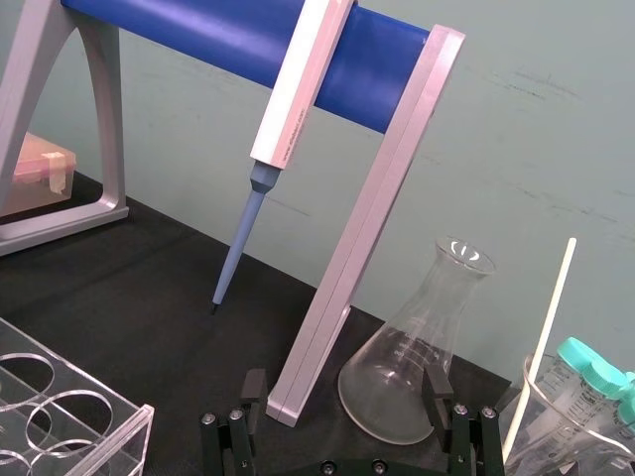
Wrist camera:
(1) Checking: how far is the point at (12, 299) from my camera right now? Use millimetres. Answer in JSON.
Solution: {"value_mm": 295}
(2) Which is the more faraway one, the point at (459, 70) or the point at (113, 312)? Answer in JSON.
Solution: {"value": "point at (459, 70)"}
(3) Which is closest to the camera between the point at (337, 431) and the point at (216, 154)? Answer in JSON.
Solution: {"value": "point at (337, 431)"}
(4) quick check: the point at (579, 416) or the point at (399, 261) closer to cam? Answer in JSON.
Solution: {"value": "point at (579, 416)"}
